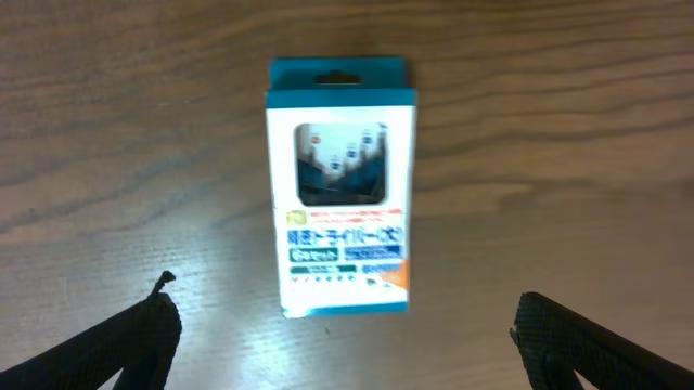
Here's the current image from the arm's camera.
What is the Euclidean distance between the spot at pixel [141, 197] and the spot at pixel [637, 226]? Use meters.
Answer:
0.317 m.
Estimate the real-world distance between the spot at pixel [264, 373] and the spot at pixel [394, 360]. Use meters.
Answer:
0.091 m.
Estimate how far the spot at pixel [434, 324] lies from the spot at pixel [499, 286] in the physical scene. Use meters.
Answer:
0.051 m.
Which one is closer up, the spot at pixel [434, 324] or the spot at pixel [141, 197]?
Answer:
The spot at pixel [141, 197].
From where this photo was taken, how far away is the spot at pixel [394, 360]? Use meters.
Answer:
0.247 m.
